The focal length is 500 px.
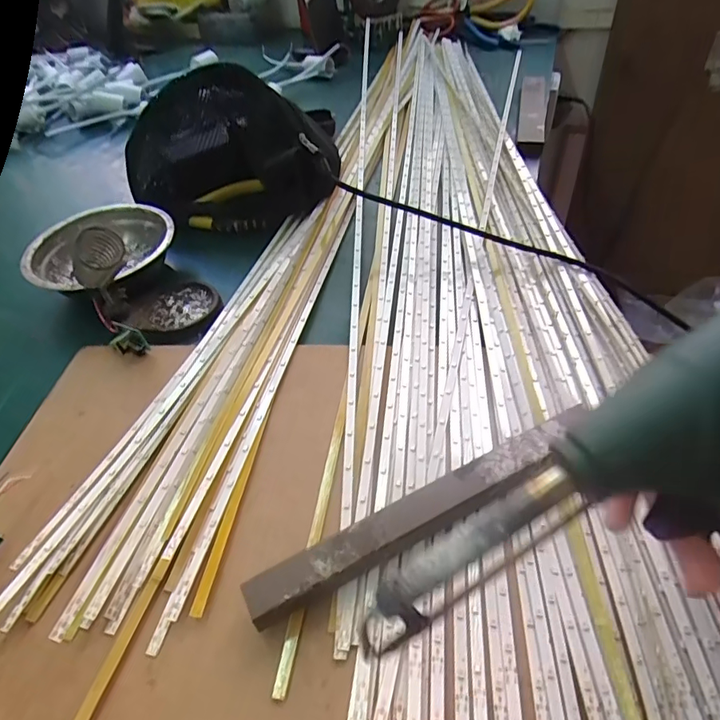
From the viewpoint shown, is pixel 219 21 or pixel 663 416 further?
pixel 219 21

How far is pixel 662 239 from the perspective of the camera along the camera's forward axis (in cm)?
111.2

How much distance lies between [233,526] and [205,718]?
88 millimetres

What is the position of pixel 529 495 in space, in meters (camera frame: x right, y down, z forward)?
(0.061, 0.049, 0.181)

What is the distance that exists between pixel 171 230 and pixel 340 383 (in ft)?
0.736

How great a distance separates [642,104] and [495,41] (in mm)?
272

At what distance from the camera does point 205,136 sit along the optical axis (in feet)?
1.639

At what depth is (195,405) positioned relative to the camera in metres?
0.343

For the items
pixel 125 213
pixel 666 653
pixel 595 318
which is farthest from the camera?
pixel 125 213

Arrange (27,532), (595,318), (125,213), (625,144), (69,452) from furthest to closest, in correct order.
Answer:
1. (625,144)
2. (125,213)
3. (595,318)
4. (69,452)
5. (27,532)

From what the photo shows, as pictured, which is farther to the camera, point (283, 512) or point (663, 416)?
point (283, 512)

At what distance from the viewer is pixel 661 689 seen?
22.3 centimetres

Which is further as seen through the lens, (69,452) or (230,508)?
(69,452)

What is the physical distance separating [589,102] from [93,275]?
0.717m

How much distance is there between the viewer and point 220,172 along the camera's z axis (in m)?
0.522

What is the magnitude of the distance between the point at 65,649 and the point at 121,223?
1.212 feet

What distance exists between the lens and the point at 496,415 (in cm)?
32.6

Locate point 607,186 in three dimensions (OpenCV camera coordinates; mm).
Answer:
(479, -336, 972)

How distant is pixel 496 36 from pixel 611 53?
15.0 cm

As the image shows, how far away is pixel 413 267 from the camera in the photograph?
0.441 meters

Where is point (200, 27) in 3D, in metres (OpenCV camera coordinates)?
(-0.288, -0.602, 0.910)

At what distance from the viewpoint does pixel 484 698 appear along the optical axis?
22.3cm

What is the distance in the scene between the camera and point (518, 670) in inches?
9.06
